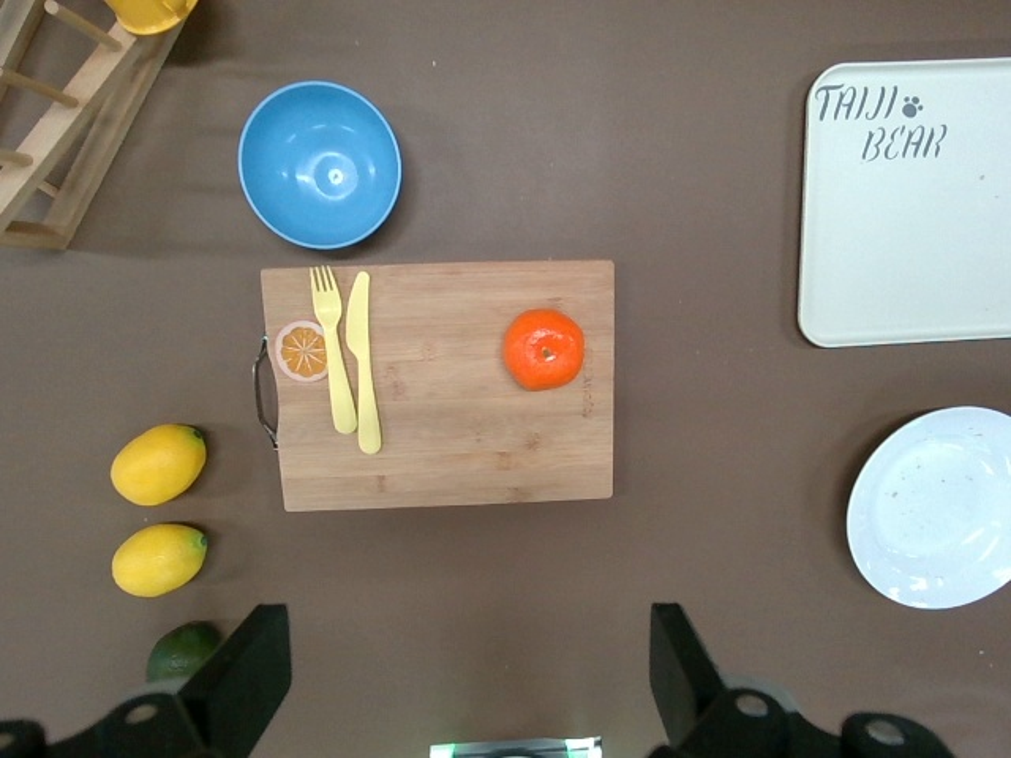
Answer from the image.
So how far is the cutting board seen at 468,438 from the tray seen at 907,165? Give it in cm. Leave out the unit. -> 50.6
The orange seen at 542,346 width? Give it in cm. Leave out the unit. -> 7.2
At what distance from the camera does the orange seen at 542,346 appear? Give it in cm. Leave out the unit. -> 53.7
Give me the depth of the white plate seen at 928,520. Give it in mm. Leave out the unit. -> 663
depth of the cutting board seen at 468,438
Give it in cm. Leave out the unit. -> 60.7
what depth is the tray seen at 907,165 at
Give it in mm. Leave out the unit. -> 593
